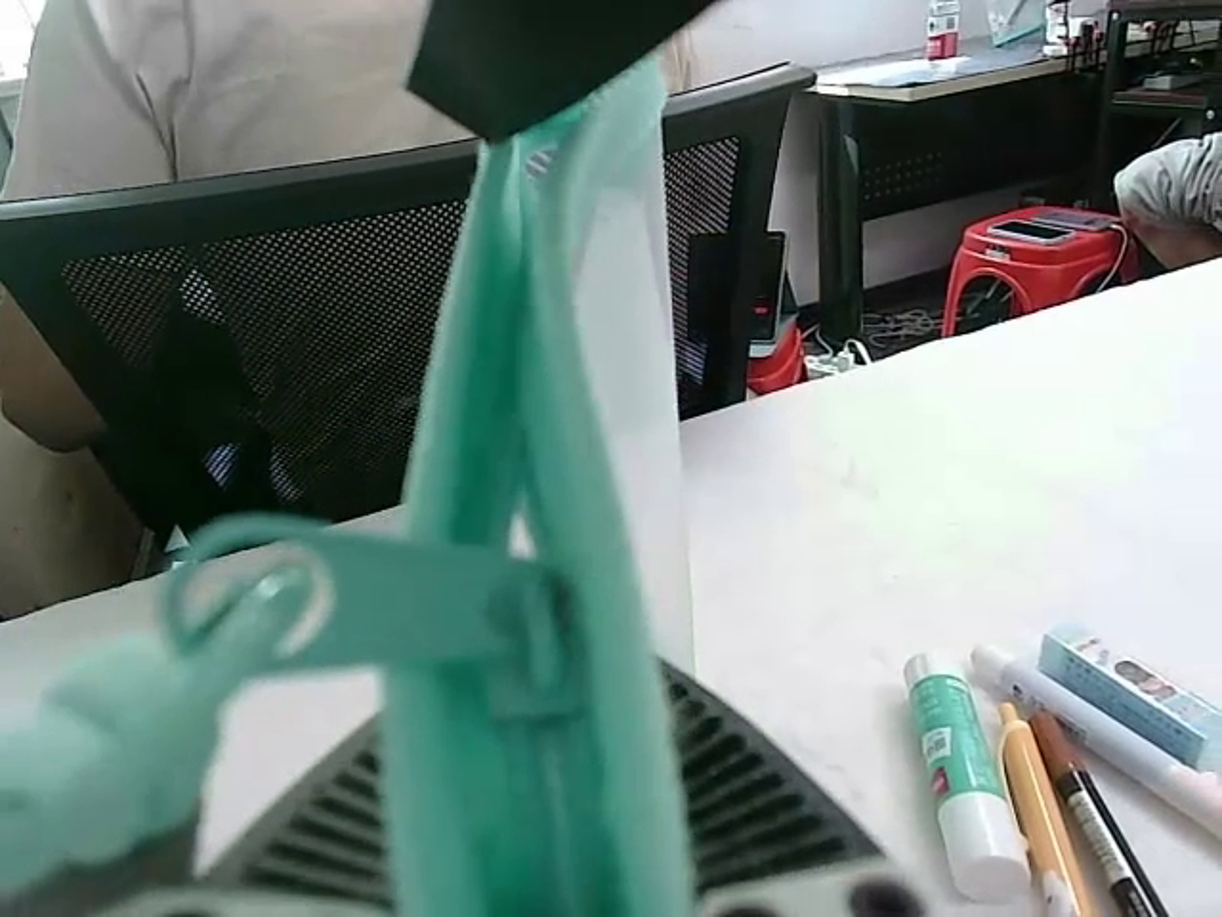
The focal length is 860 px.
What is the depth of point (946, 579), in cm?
36.3
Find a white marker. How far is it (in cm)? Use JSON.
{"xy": [1190, 791], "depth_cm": 25.4}
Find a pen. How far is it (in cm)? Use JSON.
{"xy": [1135, 887], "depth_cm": 22.6}
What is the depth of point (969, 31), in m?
2.290
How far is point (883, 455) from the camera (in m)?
0.458
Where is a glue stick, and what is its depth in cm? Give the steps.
Pixel: (986, 851)
Edges: (931, 786), (996, 770)
Size in the image = sqrt((996 - 931)**2 + (786 - 770)**2) = 67 px
Actual size ~ 1.9 cm
Distance from the camera = focal length * actual size / size in the image = 860 * 1.9 / 67 = 24.4 cm
